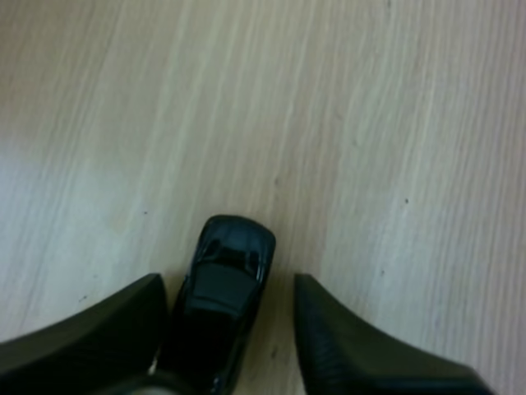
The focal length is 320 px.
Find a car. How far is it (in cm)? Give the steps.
Position in the image: (218, 300)
Edges: (179, 292), (255, 316)
Size in pixels = sqrt((255 - 179)**2 + (316 - 292)**2) = 80 px
Actual size ~ 2.7 cm
Depth = focal length * actual size / size in pixels = 320 * 2.7 / 80 = 10.8 cm
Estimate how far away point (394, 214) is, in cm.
12.5
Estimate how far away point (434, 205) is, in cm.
12.5
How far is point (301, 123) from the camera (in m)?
0.129
